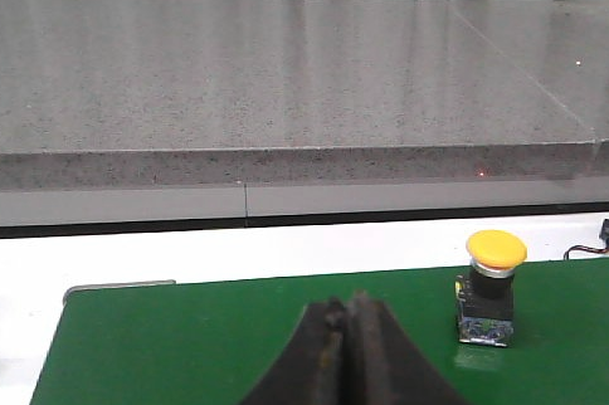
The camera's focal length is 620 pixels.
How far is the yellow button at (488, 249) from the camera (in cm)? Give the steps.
Real span ≈ 4.0 cm
Edges: (467, 249), (526, 249)
Span in the image = 526 - 467 = 59 px
Distance from the camera = focal length × real span / span in the image = 620 × 4.0 / 59 = 42.0 cm
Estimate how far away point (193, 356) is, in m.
0.41
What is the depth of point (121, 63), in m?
0.79
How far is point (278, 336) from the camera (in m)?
0.42
